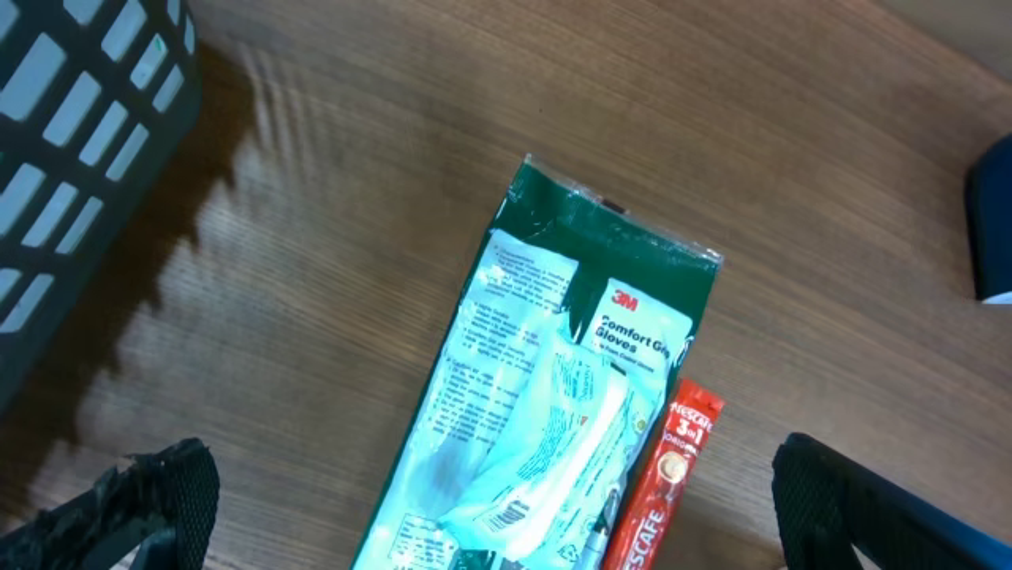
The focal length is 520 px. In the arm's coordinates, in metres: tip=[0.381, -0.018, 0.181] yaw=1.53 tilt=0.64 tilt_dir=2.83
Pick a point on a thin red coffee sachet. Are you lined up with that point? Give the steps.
Thin red coffee sachet: pixel (693, 410)
Spot straight below the gripper: (436, 402)
Gap right in the image ~ 0.152 m
Gap up in the image ~ -0.006 m
Image right, in the arm's axes = (cos(yaw), sin(yaw)) = (cos(1.53), sin(1.53)) = (0.041, 0.999)
Image up, in the arm's axes = (-sin(yaw), cos(yaw)) = (-0.999, 0.041)
Move = gap right * image right + gap up * image up = 0.152 * (0.041, 0.999) + (-0.006) * (-0.999, 0.041) = (0.012, 0.152) m
New position = tip + move = (0.381, -0.018) + (0.012, 0.152) = (0.393, 0.134) m
Length of the move = sqrt(0.012**2 + 0.152**2) = 0.152 m
Lined up (within 0.02 m)? 0.152 >= 0.02, so no
